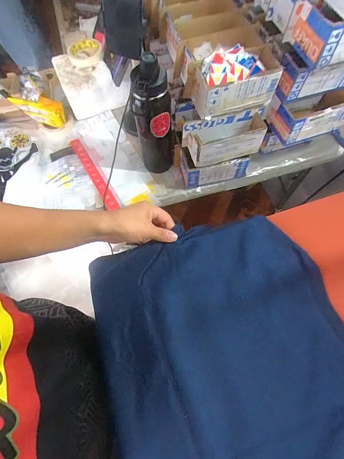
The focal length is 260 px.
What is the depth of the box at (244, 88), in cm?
51.3
